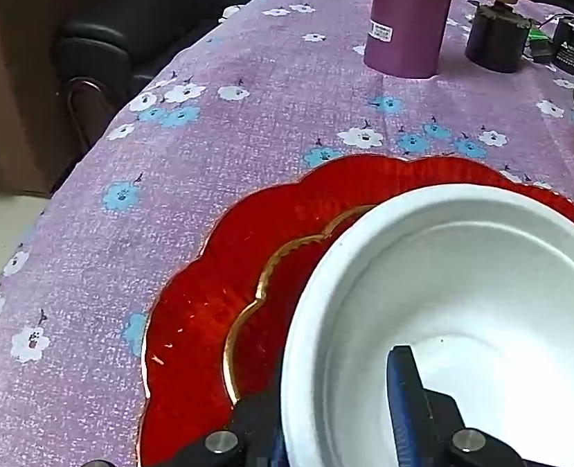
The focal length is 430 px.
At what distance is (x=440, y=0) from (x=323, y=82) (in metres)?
0.116

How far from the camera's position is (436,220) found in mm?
128

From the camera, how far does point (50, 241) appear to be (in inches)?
7.93

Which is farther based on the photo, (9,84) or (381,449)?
(9,84)

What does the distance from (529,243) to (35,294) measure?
0.213 m

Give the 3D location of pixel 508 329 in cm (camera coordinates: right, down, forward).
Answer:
(8.2, 3.6, 14.1)

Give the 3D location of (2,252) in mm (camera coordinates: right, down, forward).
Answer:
(-960, 53, 1193)

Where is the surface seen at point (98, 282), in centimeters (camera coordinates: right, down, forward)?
(-8.8, 2.2, 18.3)

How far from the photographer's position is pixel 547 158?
0.868 ft

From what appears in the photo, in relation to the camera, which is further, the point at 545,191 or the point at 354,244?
the point at 545,191

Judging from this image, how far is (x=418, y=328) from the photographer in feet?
0.459

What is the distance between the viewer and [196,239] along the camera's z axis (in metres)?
0.203

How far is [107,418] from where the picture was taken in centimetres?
14.1

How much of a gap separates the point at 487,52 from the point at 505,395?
0.347m

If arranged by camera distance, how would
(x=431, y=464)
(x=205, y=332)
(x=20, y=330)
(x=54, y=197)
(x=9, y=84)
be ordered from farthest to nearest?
(x=9, y=84), (x=54, y=197), (x=20, y=330), (x=205, y=332), (x=431, y=464)

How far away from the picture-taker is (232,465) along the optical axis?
0.076 m

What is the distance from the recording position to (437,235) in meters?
0.130

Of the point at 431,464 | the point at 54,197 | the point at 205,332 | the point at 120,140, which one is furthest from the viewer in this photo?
the point at 120,140

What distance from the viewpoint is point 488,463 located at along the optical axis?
0.065 m

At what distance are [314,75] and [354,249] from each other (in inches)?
9.50

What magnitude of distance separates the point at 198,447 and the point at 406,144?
9.28 inches

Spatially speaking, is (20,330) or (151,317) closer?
(151,317)

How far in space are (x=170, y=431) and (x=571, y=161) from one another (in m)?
0.311
